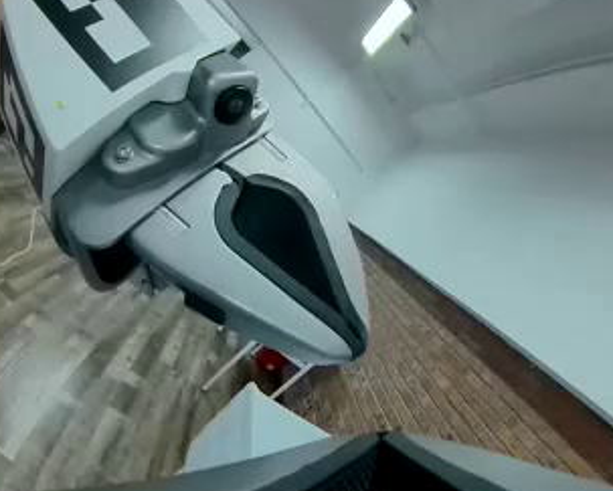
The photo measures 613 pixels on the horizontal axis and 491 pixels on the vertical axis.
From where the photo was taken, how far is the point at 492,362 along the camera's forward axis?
1.157m

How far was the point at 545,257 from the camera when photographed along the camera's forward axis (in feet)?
4.002

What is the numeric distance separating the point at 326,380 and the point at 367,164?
130.47 inches

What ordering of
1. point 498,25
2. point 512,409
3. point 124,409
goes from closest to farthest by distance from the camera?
point 512,409 → point 124,409 → point 498,25

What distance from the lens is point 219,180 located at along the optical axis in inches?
4.93

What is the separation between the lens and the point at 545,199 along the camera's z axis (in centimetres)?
152.7

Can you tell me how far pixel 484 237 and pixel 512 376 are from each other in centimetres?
97.8

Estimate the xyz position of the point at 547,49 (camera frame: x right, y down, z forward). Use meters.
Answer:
(1.718, -1.621, 1.721)

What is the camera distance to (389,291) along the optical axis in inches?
91.62

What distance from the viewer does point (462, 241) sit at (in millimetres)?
1867

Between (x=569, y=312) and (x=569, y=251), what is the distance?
0.387 m

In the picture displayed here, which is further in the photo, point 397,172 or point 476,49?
point 397,172

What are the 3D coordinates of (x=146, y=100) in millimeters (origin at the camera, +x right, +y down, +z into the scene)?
(-57, -51, 104)

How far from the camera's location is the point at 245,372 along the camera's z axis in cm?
246.6

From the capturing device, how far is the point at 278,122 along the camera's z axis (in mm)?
4332

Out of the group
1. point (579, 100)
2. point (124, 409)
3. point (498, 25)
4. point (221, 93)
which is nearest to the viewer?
point (221, 93)

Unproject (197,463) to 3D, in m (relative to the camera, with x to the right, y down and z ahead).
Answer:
(-0.338, 0.588, 0.744)

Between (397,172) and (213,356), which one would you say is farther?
(397,172)

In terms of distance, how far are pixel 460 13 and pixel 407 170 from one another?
219.7cm

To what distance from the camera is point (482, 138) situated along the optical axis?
3047 millimetres

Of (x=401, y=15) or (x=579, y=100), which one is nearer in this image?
(x=579, y=100)

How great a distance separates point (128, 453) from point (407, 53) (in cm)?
428.1

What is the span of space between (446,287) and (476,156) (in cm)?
187.2
